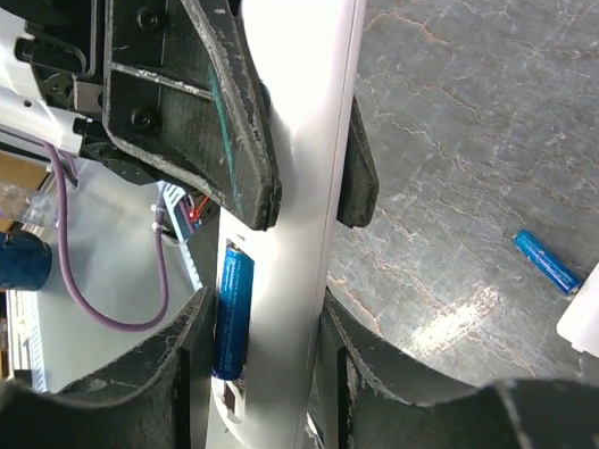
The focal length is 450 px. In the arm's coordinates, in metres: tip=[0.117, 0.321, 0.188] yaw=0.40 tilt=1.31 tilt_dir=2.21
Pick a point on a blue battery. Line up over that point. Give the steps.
Blue battery: at (533, 248)
Spot straight below the gripper: (455, 340)
Offset right in the picture ≈ 0.055 m
Offset up in the picture ≈ 0.045 m
Picture right, in the arm's axes = (cos(yaw), sin(yaw)) = (cos(0.40), sin(0.40)) = (0.921, 0.389)
Picture up, in the arm's axes = (-sin(yaw), cos(yaw)) = (-0.389, 0.921)
Move = offset right × picture right + offset up × picture up = 0.055 × (0.921, 0.389) + 0.045 × (-0.389, 0.921) = (0.033, 0.063) m
Goal = tip + move = (0.117, 0.321) + (0.033, 0.063) = (0.150, 0.384) m
Distance to move = √(0.033² + 0.063²) = 0.071 m
Lined up before the move (within 0.02 m)? 0.071 ≥ 0.02, so no
